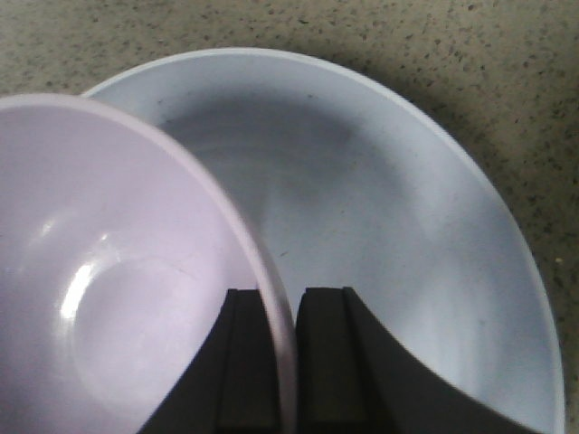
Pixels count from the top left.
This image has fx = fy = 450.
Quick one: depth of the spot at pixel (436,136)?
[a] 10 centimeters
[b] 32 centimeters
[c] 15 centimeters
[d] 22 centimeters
[c]
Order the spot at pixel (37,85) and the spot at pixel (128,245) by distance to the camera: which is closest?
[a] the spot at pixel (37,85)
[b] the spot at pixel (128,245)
[b]
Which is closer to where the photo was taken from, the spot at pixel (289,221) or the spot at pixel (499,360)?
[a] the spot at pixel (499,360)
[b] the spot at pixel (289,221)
[a]
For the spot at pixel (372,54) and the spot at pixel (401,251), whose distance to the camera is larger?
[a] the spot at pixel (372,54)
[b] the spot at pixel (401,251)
[a]
